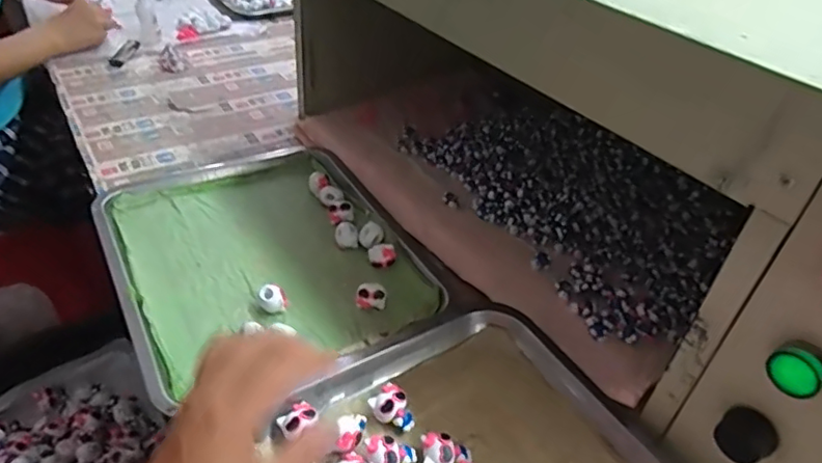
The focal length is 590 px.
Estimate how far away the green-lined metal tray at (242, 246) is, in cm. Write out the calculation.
Opposite edges: (144, 378), (439, 289)
Physical span ≈ 29.4 cm
Apparent span = √((439 - 144)² + (378 - 289)²) = 308 px
Depth = focal length · physical span / apparent span = 590 · 29.4 / 308 = 56.3 cm
